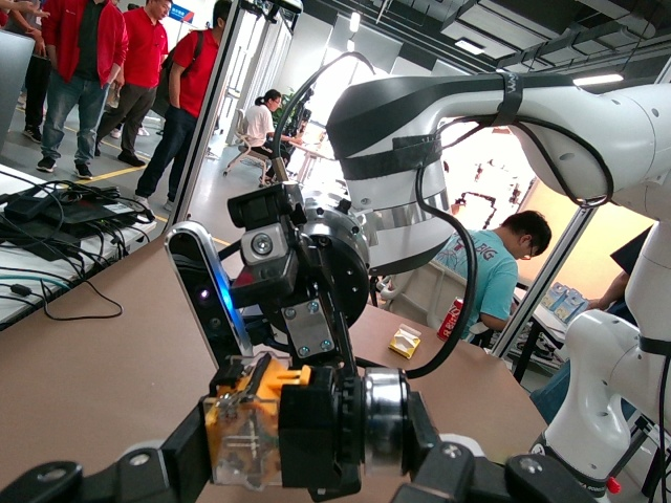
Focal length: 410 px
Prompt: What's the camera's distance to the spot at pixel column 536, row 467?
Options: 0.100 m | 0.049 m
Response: 0.100 m

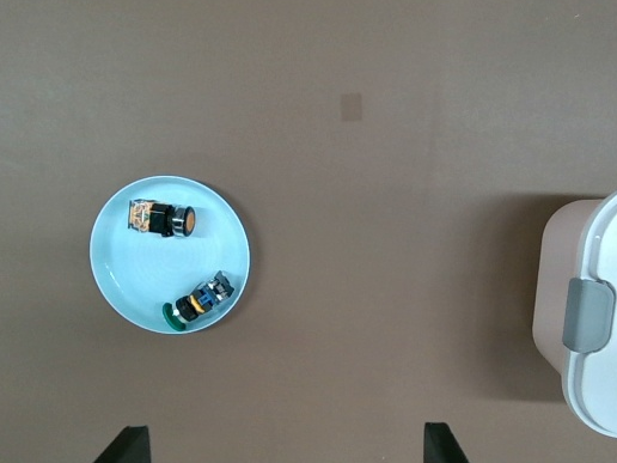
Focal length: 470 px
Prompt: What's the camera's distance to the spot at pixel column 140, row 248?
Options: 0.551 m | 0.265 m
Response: 0.551 m

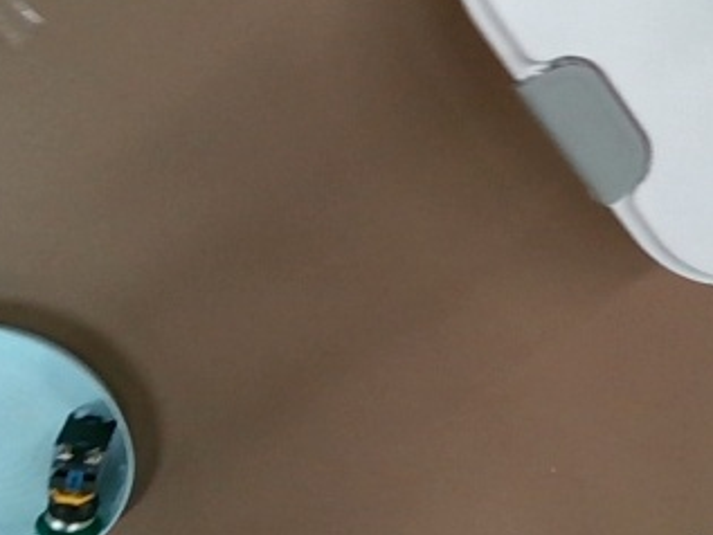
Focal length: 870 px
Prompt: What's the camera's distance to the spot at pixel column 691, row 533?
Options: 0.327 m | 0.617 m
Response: 0.617 m

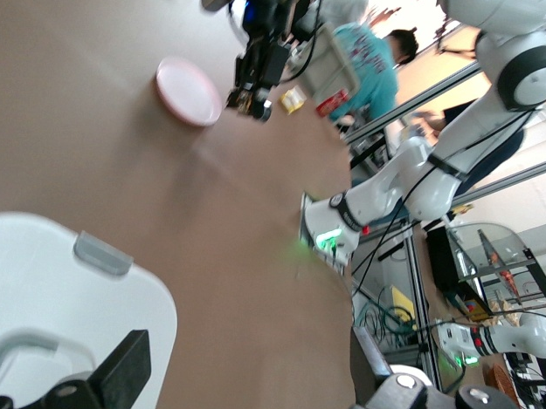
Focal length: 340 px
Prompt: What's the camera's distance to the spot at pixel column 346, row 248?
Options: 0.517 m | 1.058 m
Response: 1.058 m

